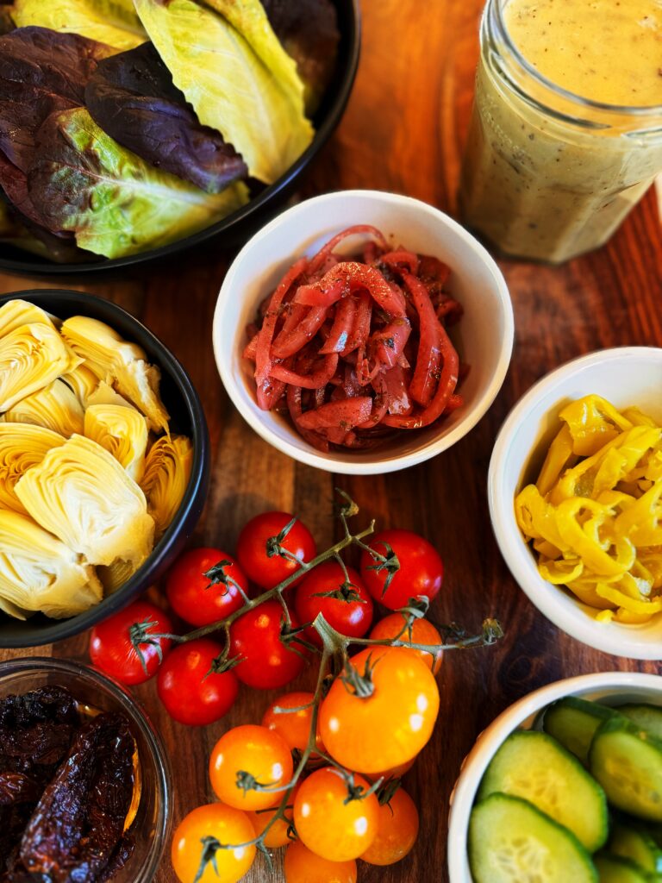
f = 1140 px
### How wide is the white ceramic bowl @ x=399, y=229, for grasping purposes? Tell me briefly.
0.115m or so.

### How long would the cucumber slice @ x=550, y=784 be if I held it up to a ruler? Tell me briefly.
0.046m.

### the red cherry tomato @ x=121, y=647 how wide
Tell me briefly.
0.033m or so.

### What's the range from the camera to the artichoke heart half @ x=89, y=503? Answer in a sentence.
It's 0.412m away.

### Let me know the length of the artichoke heart half @ x=89, y=503. Tell me briefly.
Approximately 0.051m.

